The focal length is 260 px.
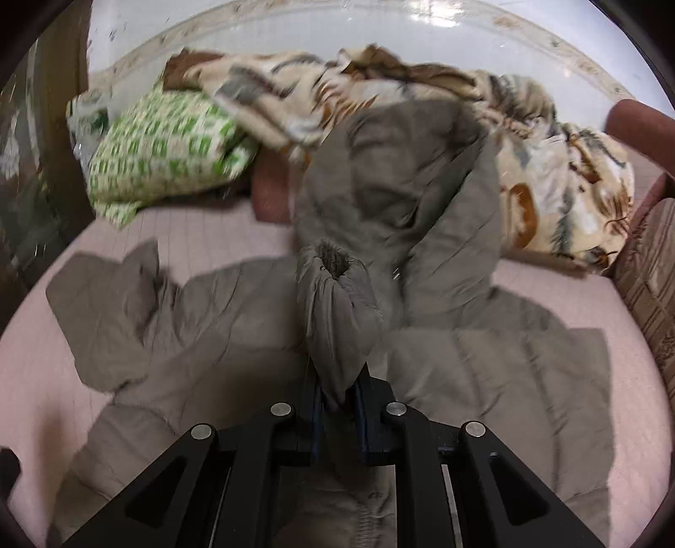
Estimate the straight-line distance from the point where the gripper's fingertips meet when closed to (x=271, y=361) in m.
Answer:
0.104

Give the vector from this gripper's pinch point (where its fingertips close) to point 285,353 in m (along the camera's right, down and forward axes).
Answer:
(-0.043, 0.018, 0.092)

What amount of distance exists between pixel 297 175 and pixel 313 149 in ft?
0.207

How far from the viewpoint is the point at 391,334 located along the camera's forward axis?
0.709 ft

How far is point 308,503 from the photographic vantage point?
132 millimetres

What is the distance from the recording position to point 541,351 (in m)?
0.189

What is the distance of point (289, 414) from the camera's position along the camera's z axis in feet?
0.252

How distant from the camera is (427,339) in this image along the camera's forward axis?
209mm

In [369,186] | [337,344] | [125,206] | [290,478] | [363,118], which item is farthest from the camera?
[125,206]

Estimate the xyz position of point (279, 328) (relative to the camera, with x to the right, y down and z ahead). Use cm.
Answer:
(-5.0, 3.6, 23.8)

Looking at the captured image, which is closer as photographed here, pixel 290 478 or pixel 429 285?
pixel 290 478

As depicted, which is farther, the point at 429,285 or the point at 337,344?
the point at 429,285

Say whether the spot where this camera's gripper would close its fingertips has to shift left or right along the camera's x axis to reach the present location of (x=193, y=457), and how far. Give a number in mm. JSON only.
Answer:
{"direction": "left", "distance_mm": 40}

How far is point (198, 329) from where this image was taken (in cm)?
23.5

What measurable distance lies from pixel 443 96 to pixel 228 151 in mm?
390

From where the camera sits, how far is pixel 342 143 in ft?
0.891

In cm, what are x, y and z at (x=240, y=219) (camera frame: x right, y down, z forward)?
(-17.8, -13.6, 46.3)

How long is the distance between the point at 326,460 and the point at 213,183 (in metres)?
0.423

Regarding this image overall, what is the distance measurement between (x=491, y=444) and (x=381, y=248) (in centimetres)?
29.9

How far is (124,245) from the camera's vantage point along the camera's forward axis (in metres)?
0.385

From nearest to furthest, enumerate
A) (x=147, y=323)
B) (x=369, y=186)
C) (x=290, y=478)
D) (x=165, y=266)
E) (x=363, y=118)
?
(x=290, y=478), (x=147, y=323), (x=363, y=118), (x=369, y=186), (x=165, y=266)

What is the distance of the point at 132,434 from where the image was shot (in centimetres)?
14.2

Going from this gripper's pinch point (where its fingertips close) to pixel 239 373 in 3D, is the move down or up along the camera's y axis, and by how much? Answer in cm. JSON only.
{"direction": "down", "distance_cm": 3.4}

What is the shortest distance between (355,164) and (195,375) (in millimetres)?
293

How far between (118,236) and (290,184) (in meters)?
0.393

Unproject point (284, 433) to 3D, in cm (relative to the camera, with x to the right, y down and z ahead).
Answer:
(-1.6, 4.6, 7.2)

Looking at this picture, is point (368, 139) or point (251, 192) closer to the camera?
point (368, 139)
